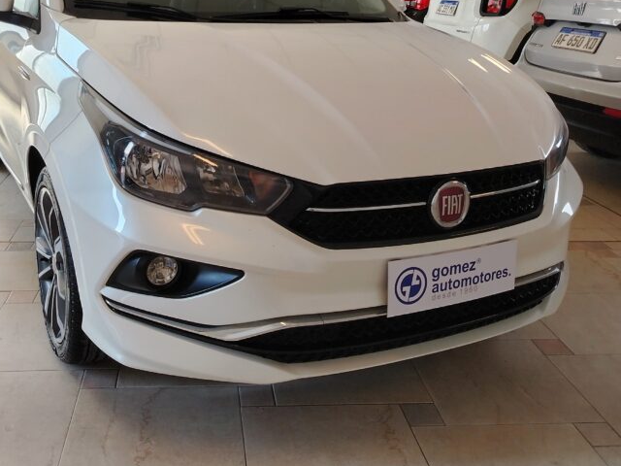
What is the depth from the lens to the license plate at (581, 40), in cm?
408.0
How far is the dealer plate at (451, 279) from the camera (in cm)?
167.1
